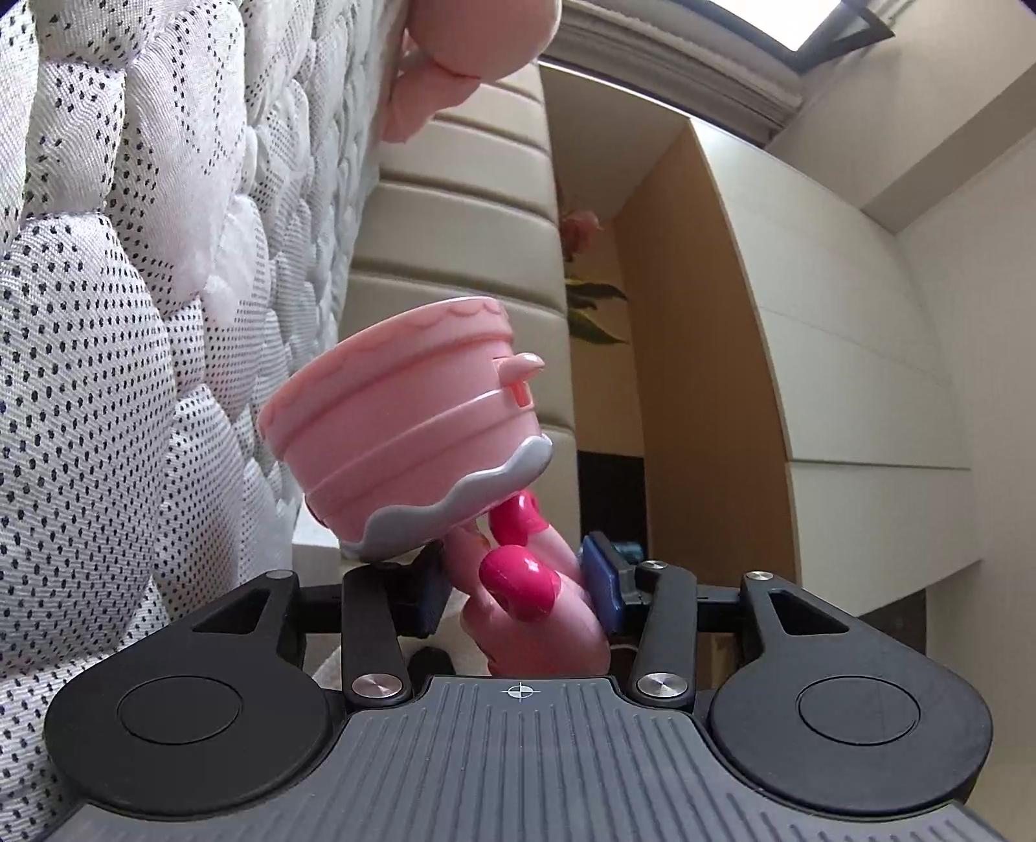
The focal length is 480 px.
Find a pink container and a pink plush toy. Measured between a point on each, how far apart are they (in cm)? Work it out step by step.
Pink container: at (412, 428), depth ≈ 9.2 cm
Pink plush toy: at (461, 45), depth ≈ 44.9 cm
Offset in the image plane ≈ 46.5 cm
Depth offset = 44.9 - 9.2 = 35.7 cm
Total distance = √(offset in the image plane² + depth offset²) = √(46.5² + 35.7²) = 58.6 cm
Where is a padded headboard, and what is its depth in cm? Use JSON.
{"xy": [461, 212], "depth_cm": 66.0}
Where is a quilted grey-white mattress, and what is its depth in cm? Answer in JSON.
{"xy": [221, 285], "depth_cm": 11.2}
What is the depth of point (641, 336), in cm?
139.0
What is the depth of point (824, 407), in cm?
95.4
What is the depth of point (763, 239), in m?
1.084
